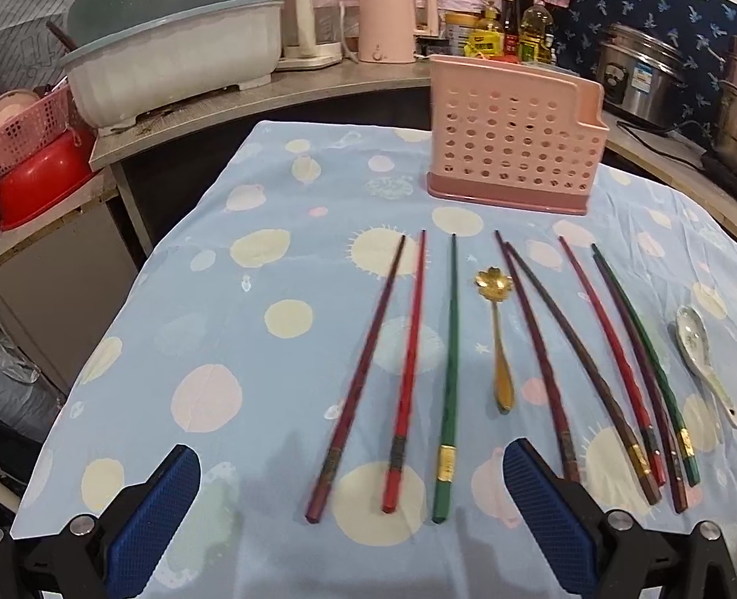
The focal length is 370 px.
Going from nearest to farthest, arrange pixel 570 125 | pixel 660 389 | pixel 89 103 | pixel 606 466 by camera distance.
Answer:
pixel 606 466 < pixel 660 389 < pixel 570 125 < pixel 89 103

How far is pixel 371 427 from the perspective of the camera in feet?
0.632

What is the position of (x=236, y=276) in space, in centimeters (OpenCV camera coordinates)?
(-10.4, -2.0, 28.4)

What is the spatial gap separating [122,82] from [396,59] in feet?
2.032

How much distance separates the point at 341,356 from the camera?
0.228 meters

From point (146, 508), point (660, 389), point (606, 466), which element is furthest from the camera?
point (660, 389)

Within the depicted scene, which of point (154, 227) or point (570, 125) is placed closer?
point (570, 125)

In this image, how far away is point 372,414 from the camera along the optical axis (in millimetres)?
199

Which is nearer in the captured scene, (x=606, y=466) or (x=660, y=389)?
(x=606, y=466)

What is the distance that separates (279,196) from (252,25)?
39.9 centimetres

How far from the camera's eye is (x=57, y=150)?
480mm

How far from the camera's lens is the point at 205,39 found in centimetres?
46.6

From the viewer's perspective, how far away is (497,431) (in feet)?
0.618

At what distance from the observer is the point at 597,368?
0.701 ft

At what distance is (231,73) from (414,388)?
0.626 meters

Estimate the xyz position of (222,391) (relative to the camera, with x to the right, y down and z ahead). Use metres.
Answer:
(-0.087, 0.054, 0.206)

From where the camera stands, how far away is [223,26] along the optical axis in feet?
1.533

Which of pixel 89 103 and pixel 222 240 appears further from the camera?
pixel 89 103

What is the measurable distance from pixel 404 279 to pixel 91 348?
0.695 meters

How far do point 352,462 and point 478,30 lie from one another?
1120 millimetres

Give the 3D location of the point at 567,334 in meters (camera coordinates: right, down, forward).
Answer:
(0.142, 0.022, 0.238)

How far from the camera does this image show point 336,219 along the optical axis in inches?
13.39

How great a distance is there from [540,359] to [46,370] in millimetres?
876
